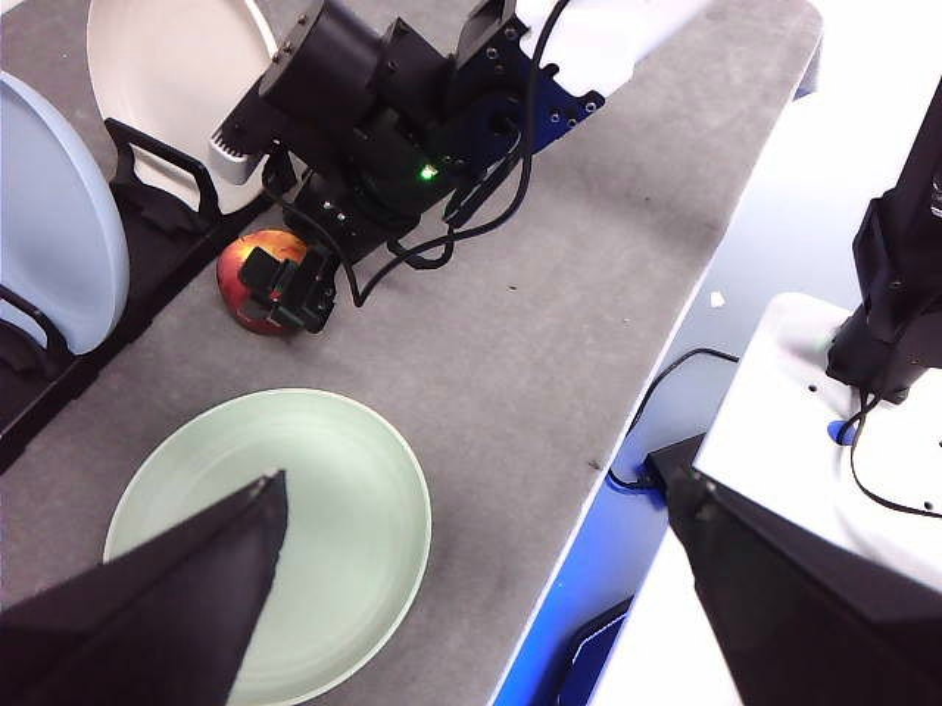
### Tell me how to nudge the arm so it's aiming right at the blue plate at x=52, y=206. Measure in centimeters. Number only. Positive means right and down.
[-29.0, -0.6]

### Find how much the green plate at x=342, y=537 is above or below the end effector axis, per the wrist camera. Measure in centimeters. Number only. Positive means down.
+19.2

### Camera view: the green plate at x=342, y=537 left or right of the gripper?
left

### Which direction, left or right, aligns the end effector with the apple at x=234, y=262?
left

### How far in the gripper's pointing direction does the blue plate at x=52, y=206 lie beyond the fingertips in centimeters? Number only.
34.4

